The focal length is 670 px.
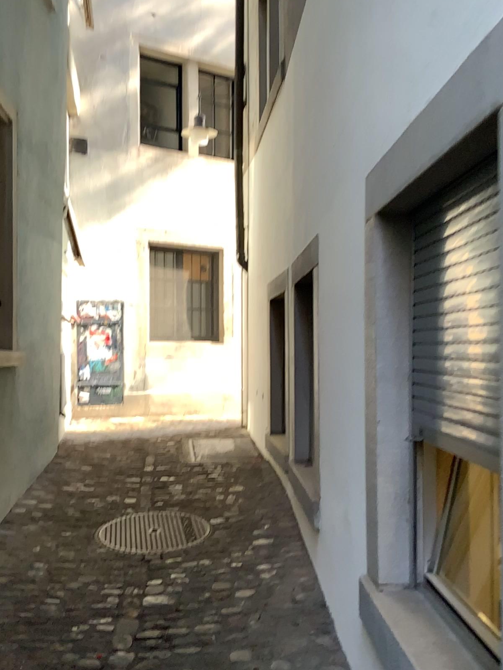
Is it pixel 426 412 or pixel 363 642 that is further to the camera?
pixel 363 642

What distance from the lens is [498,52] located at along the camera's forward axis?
114 centimetres

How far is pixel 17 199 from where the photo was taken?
15.1 feet

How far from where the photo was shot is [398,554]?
80.7 inches

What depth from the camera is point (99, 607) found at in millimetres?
2948

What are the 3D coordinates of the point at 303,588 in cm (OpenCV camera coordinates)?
(25, 120, 314)

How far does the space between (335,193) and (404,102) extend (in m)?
0.99

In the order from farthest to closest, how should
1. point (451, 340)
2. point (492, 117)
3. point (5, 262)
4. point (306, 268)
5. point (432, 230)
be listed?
point (5, 262) → point (306, 268) → point (432, 230) → point (451, 340) → point (492, 117)

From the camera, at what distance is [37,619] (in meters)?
2.81

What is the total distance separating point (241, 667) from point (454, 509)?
3.38ft

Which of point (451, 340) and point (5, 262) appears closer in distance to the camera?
point (451, 340)

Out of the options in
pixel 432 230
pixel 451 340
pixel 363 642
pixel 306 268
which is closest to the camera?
pixel 451 340

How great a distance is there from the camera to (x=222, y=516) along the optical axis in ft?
14.1

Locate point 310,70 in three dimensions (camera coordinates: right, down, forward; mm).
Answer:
(324, -1464, 3738)

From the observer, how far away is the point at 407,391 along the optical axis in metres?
2.07

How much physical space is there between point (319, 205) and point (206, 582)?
194 centimetres

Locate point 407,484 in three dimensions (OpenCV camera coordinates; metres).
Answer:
(0.48, 0.46, 2.05)

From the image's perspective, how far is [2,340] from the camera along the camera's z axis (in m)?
4.21

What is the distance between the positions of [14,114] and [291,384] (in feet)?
8.55

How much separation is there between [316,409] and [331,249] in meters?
1.07

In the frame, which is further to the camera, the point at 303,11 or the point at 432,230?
the point at 303,11

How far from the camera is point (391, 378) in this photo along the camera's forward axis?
6.85 feet

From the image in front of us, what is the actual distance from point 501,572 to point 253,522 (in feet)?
10.3
